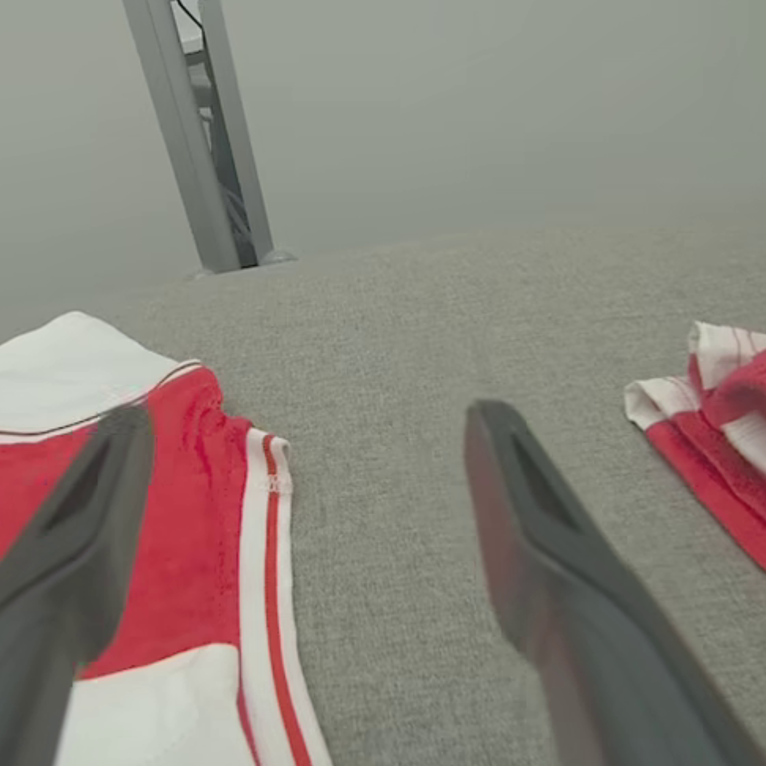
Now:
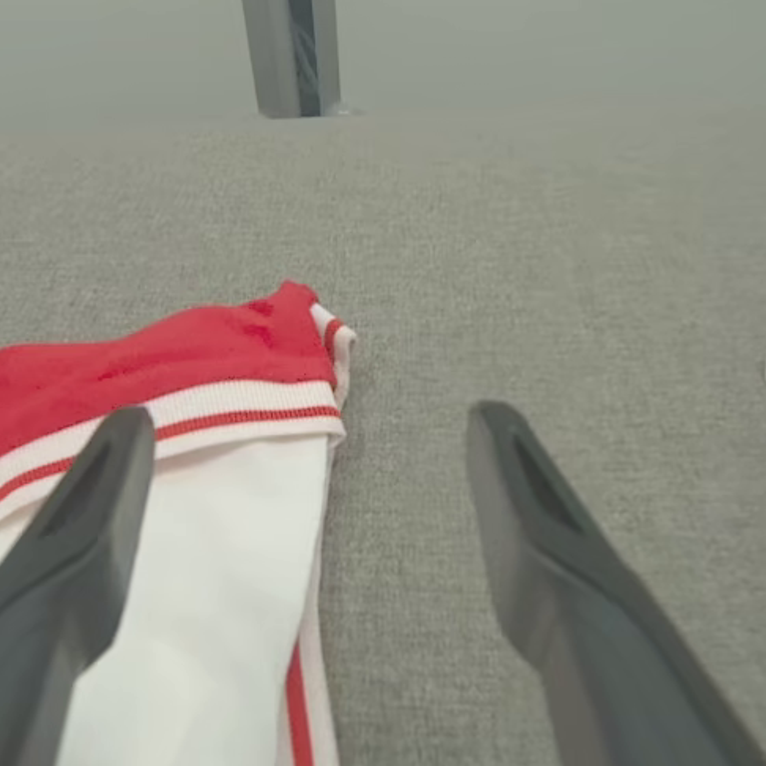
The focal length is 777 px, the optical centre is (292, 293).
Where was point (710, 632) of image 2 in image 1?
hidden
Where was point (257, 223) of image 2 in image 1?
[214, 358]
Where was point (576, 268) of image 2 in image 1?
[476, 356]
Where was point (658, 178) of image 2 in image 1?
[535, 277]
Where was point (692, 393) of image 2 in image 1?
[574, 436]
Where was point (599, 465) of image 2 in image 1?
hidden
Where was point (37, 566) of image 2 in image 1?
on the gripper
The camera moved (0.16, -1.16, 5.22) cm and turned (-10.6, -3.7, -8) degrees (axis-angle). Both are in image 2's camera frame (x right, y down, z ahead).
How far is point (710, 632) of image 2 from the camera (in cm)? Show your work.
Same point in image 1: hidden, so can't triangulate
Estimated depth ≈ 14.2 cm
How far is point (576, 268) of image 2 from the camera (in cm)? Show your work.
Same point in image 1: (476, 356)
Lens distortion: small
Corrected for the turn = (476, 356) rotated by (10.6, 3.7, 8) degrees = (529, 241)
Shift in x = 529 - 576 = -47 px
Pixels from centre = 529 - 292 = 237 px
Depth = (focal length · move right - pixels from centre · move ahead) / shift = (777 · 0.16 - 237 · 5.22) / (-47) = (124.32 - 1237.14) / (-47) = -1112.82 / (-47) = 23.7 cm
